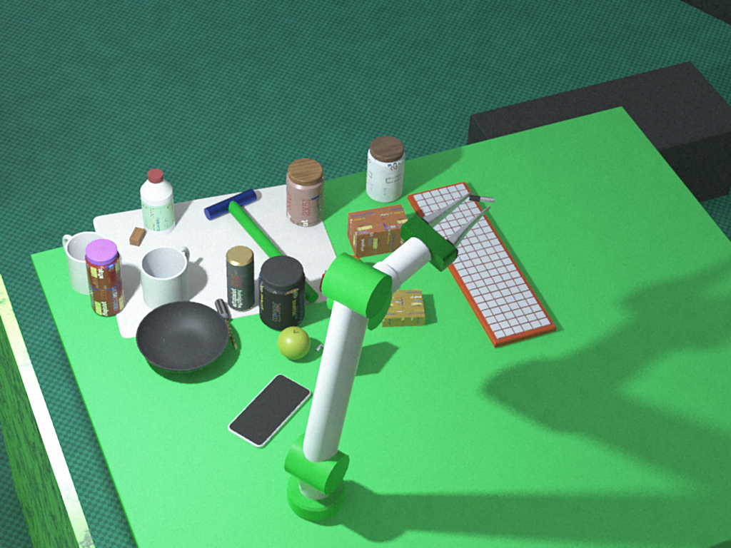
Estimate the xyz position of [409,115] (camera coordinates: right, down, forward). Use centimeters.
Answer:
(12.8, -45.9, 444.9)

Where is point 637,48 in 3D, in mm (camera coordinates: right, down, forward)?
(839, -696, 4716)

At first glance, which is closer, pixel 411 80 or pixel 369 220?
pixel 369 220

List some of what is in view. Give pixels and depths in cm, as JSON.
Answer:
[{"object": "mug", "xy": [164, 275], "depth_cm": 297.8}, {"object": "box", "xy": [405, 310], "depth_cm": 292.7}]

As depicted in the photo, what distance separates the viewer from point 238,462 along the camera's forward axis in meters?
2.695

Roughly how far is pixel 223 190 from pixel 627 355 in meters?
1.613

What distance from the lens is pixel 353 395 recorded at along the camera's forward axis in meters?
2.810

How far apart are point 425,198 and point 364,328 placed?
0.801 metres

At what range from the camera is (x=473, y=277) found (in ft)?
9.863

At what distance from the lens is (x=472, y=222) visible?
2.666 m

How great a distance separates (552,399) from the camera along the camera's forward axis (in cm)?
282.4

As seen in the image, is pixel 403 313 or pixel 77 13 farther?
pixel 77 13

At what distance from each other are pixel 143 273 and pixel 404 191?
615mm

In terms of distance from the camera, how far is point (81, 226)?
13.386 feet

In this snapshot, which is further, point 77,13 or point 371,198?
point 77,13

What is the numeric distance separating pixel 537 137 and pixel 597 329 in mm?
561

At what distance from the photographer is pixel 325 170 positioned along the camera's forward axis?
4.273m

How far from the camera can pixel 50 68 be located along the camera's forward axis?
453.0cm
